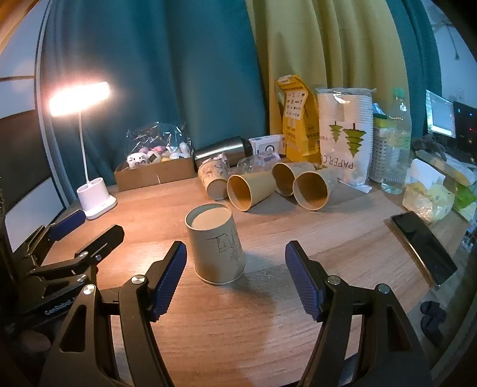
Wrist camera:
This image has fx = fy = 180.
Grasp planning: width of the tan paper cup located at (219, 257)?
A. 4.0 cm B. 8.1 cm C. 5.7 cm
C. 5.7 cm
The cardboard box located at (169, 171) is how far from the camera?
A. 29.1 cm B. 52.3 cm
B. 52.3 cm
